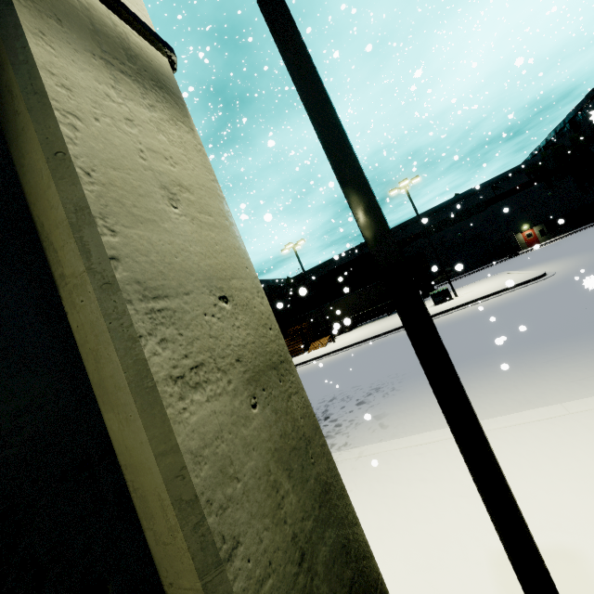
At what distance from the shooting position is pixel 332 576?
127 centimetres

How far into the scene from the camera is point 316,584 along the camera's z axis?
1.17m

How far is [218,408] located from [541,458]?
497cm

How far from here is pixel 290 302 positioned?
50312 mm

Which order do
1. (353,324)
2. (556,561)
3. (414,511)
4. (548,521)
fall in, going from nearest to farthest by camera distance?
(556,561) < (548,521) < (414,511) < (353,324)

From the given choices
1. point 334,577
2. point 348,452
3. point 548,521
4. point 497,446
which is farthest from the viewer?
point 348,452

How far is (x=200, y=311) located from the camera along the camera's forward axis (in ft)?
4.03

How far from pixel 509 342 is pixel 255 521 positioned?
1102cm

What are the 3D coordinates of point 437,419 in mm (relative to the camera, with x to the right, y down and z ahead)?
(3185, 2764, 6727)

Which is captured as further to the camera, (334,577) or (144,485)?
(334,577)

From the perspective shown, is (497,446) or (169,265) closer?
(169,265)

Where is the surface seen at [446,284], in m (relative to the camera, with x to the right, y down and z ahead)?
(21.20, -1.77, 42.00)

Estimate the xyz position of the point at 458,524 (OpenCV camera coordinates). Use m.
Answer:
(1.92, 2.72, 3.54)

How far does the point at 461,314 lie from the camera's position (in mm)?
17219

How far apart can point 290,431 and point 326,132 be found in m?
1.91

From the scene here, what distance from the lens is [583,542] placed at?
2.80 metres

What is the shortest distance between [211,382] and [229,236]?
0.88 meters

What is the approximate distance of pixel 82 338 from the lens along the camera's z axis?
958mm

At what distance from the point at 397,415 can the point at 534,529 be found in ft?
15.4

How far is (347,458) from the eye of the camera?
6086mm

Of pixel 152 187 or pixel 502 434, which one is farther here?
pixel 502 434

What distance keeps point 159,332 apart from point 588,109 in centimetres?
6311

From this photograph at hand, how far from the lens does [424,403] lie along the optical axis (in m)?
7.80
